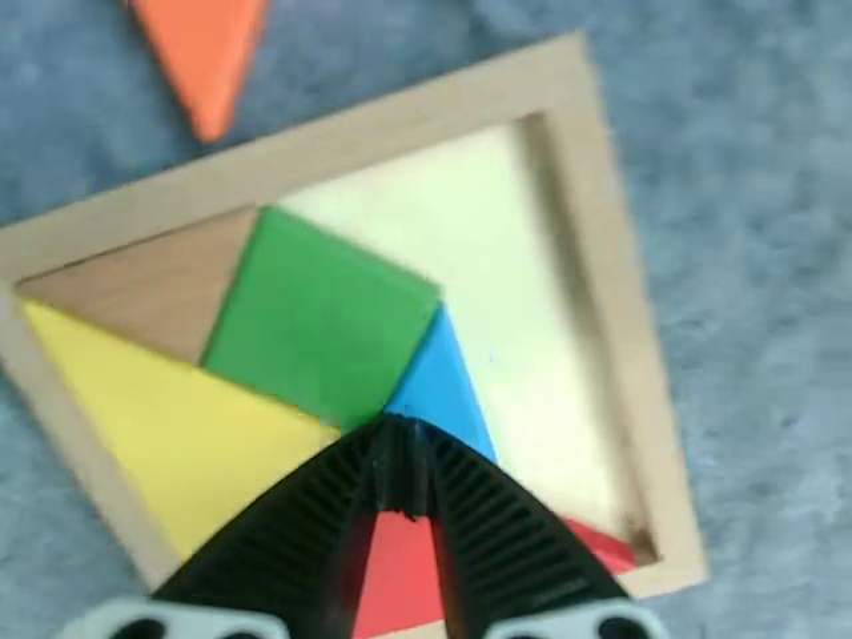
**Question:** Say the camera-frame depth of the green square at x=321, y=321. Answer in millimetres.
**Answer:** Around 109 mm

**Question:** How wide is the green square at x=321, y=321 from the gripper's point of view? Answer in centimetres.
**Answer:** Around 3 cm

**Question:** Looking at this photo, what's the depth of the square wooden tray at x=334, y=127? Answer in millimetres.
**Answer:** Around 98 mm

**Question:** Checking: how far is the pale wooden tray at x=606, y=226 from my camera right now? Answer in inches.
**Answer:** Around 4 in

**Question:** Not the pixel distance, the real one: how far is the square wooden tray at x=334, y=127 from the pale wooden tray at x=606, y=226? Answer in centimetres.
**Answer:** Around 5 cm

